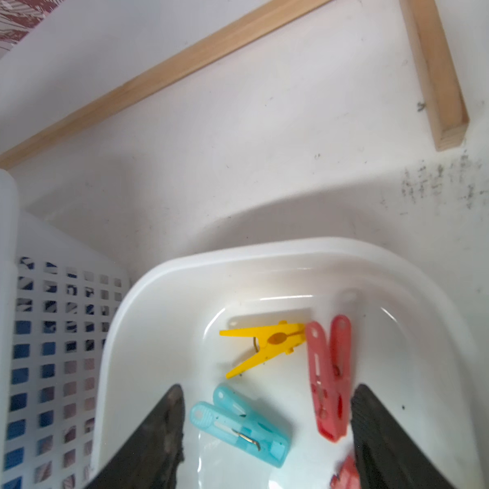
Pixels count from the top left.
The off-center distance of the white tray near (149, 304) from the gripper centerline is 62 millimeters left.
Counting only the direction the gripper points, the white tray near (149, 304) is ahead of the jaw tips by 52 millimeters.
